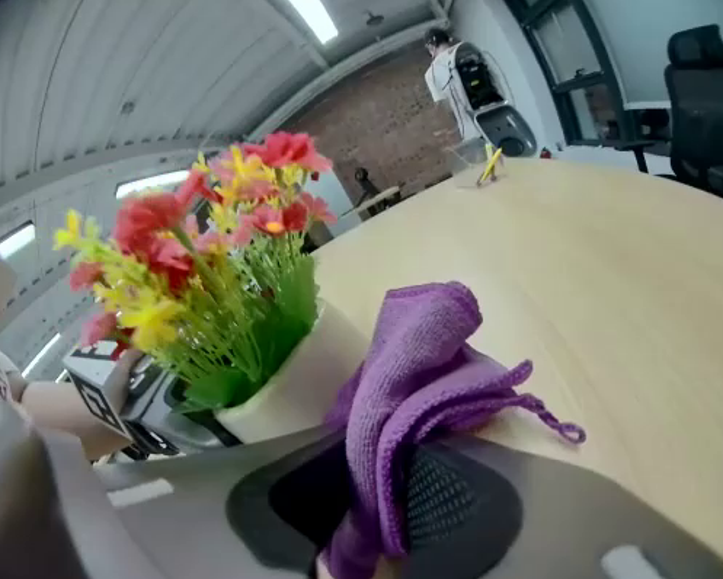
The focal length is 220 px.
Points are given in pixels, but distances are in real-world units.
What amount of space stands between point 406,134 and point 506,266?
3768mm

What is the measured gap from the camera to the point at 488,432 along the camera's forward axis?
0.348 ft

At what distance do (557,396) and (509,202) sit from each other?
1.123ft

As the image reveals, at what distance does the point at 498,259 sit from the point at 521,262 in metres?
0.029

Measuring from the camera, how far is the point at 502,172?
46.9 cm

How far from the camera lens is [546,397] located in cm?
9.1

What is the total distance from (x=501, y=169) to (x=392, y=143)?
3.369 meters

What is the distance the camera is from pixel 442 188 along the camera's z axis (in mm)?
667

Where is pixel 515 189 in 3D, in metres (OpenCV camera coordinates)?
(0.287, -0.198, 0.349)

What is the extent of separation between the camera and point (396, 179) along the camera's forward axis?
11.178 feet

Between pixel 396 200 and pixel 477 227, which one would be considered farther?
pixel 396 200

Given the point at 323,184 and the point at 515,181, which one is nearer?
the point at 515,181

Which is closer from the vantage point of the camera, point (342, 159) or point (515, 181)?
point (515, 181)

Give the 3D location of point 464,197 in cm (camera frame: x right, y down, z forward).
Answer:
(23.5, -22.0, 46.6)

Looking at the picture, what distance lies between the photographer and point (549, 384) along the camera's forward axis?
0.312 ft

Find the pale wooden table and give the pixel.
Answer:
(674, 281)

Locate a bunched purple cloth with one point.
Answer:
(421, 370)

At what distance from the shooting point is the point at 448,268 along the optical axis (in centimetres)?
26.1

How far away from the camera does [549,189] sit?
281mm
